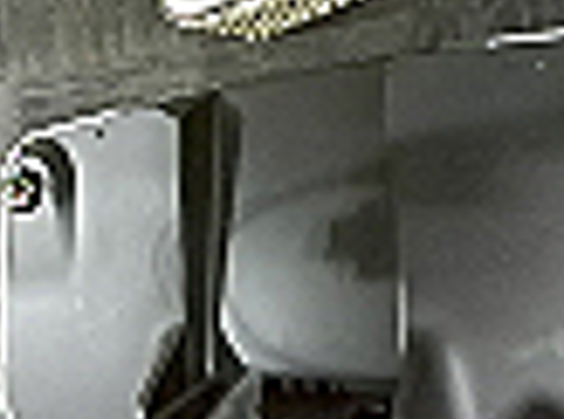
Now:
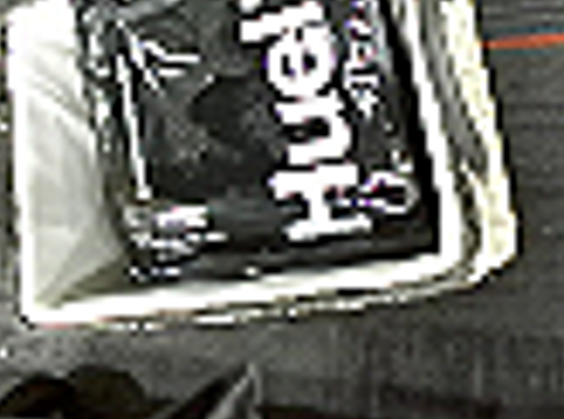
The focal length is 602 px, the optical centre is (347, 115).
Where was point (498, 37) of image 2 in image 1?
out of view
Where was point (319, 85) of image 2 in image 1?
out of view
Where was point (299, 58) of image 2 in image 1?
out of view
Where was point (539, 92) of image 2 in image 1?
out of view
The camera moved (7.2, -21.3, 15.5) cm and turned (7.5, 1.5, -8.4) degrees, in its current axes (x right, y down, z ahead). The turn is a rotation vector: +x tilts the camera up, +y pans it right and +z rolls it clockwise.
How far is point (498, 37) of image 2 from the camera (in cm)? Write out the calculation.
In image 1: out of view, so can't triangulate
Depth ≈ 53.3 cm
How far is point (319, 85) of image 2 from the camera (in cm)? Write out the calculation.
In image 1: out of view, so can't triangulate
Depth ≈ 41.6 cm
